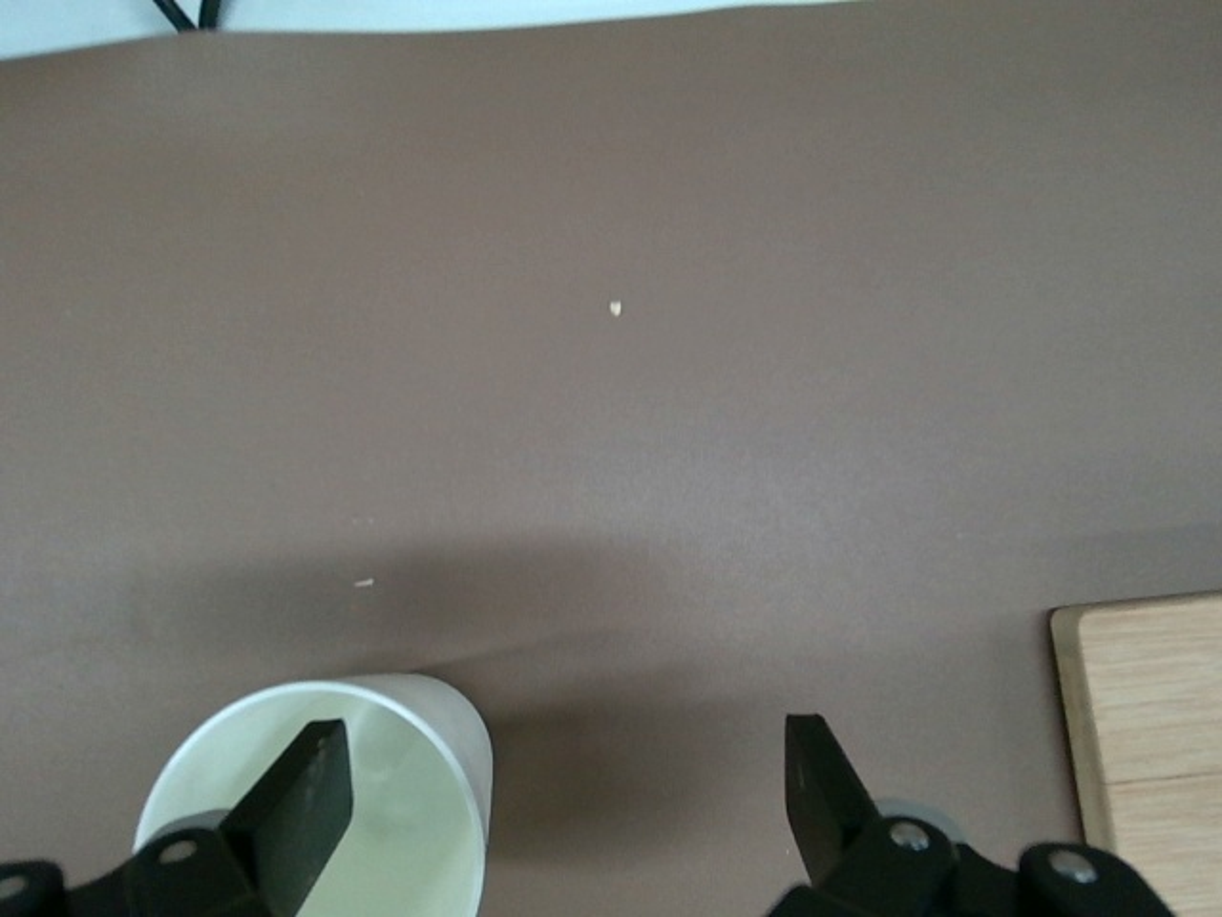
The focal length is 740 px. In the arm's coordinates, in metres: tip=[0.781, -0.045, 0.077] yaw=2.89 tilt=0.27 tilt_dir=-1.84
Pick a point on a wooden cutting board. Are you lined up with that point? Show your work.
Wooden cutting board: at (1138, 663)
Going straight down, the gripper lands at: (579, 679)
Error right in the image ≈ 0.177 m
Error up in the image ≈ 0.003 m
Image right, in the arm's axes = (cos(yaw), sin(yaw)) = (cos(2.89), sin(2.89)) = (-0.969, 0.249)
Image up, in the arm's axes = (-sin(yaw), cos(yaw)) = (-0.249, -0.969)
Move = error right * image right + error up * image up = 0.177 * (-0.969, 0.249) + 0.003 * (-0.249, -0.969) = (-0.172, 0.041) m
Goal = tip + move = (0.781, -0.045) + (-0.172, 0.041) = (0.609, -0.004) m
Distance to move = sqrt((-0.172)^2 + 0.041^2) = 0.177 m
Lined up (within 0.02 m)? 0.177 >= 0.02, so no
